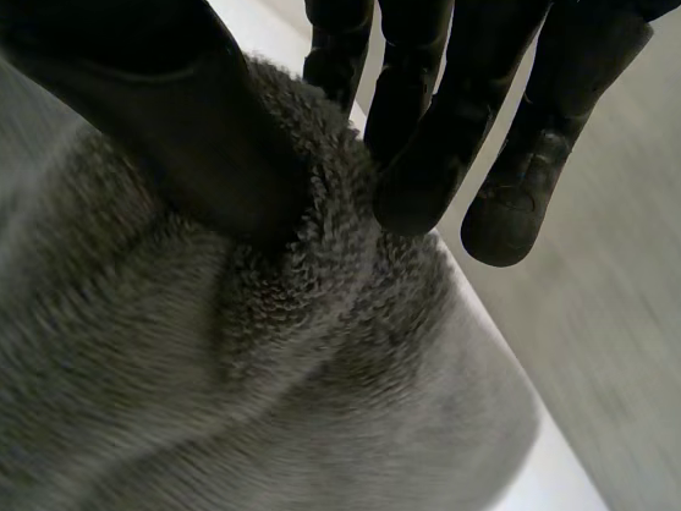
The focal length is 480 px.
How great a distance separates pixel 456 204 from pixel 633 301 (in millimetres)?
270

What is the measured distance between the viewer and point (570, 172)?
63.6 cm

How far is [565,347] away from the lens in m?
0.608

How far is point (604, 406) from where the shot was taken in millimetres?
573

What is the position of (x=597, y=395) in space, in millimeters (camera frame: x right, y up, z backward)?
(315, -172, -580)

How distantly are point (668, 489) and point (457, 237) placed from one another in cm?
39.8

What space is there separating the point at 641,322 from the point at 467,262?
0.763 ft

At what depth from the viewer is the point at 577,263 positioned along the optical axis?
0.615 metres

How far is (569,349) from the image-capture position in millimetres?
606

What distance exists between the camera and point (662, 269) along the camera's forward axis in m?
0.559

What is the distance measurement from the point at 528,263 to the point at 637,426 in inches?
9.16

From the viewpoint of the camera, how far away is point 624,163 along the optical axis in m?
0.599

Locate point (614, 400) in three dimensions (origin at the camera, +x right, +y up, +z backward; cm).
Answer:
(33.0, -17.4, -56.8)

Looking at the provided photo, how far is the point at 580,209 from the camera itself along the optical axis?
622 millimetres

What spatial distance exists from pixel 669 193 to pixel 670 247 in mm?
65

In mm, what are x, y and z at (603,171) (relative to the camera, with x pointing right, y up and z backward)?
(337, 107, -612)

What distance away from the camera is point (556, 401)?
60.4cm
